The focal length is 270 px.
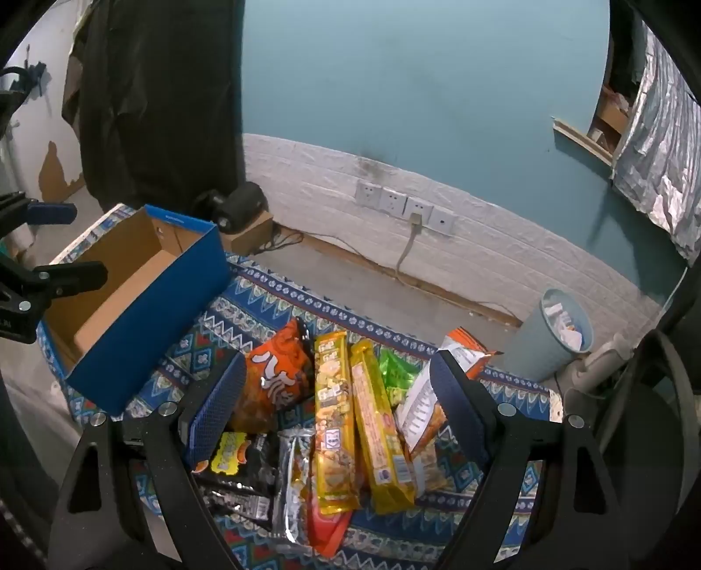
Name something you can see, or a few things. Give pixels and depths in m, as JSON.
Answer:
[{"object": "orange bag", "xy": [280, 377], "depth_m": 0.283}, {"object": "patterned cloth", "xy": [271, 302], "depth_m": 0.413}]

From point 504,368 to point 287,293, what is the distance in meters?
0.80

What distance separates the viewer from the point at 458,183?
0.69m

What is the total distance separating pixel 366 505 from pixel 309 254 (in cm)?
91.9

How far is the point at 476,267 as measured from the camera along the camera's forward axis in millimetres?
834

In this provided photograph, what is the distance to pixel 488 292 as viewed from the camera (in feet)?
2.84

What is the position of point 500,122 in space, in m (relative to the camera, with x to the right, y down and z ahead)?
(0.414, -0.414, 0.514)

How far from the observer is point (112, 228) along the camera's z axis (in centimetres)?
36.2

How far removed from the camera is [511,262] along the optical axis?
0.75 metres

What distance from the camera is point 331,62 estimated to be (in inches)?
23.30

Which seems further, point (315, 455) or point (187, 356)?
point (187, 356)

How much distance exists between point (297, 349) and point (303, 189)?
772 mm

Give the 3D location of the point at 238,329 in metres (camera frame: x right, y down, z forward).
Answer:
(-0.148, 0.067, 0.372)

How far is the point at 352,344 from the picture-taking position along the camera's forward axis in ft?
1.26

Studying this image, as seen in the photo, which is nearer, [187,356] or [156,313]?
[156,313]

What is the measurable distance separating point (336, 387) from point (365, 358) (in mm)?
62

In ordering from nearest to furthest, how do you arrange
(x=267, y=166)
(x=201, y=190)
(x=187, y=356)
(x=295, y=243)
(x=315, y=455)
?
(x=315, y=455) < (x=187, y=356) < (x=201, y=190) < (x=267, y=166) < (x=295, y=243)

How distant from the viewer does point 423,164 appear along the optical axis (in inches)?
27.69
